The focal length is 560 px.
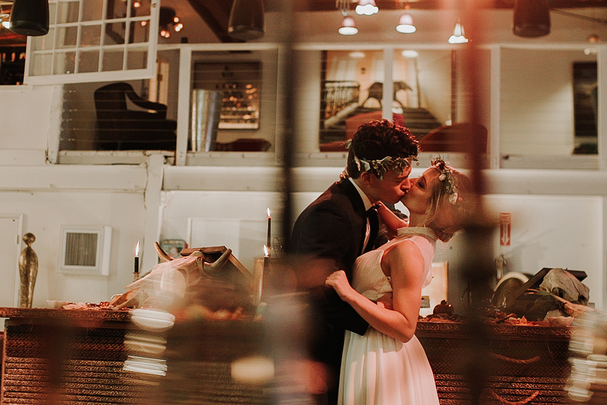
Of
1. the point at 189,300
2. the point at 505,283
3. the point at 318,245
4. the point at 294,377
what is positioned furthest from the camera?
the point at 505,283

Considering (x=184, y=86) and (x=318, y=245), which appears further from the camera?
(x=184, y=86)

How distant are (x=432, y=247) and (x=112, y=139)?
6022 millimetres

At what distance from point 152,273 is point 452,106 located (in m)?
4.96

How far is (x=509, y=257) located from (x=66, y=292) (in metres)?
4.86

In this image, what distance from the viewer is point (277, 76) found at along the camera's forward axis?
0.95 meters

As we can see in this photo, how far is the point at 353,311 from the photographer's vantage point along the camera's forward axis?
1626 millimetres

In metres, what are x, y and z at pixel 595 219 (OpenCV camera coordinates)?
(3.13, 0.18, 5.98)

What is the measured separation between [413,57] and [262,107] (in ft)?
8.32

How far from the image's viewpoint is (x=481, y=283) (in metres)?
0.96

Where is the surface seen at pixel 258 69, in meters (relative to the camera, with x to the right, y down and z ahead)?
(-0.77, -2.27, 9.52)

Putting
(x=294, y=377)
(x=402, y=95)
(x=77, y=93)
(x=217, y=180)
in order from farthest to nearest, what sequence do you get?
1. (x=402, y=95)
2. (x=77, y=93)
3. (x=217, y=180)
4. (x=294, y=377)

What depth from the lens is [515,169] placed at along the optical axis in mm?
6031

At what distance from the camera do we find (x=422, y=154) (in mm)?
6039

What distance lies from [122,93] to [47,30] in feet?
11.8

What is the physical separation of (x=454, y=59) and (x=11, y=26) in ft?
15.8

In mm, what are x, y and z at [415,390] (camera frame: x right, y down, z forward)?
(353, 593, 1764)

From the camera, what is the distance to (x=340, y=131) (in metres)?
7.59

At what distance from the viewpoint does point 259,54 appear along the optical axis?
9305mm

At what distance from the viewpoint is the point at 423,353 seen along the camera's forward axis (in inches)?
73.0

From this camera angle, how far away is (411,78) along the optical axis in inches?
351

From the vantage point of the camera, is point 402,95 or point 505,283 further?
point 402,95

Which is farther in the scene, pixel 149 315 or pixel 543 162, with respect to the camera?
pixel 543 162
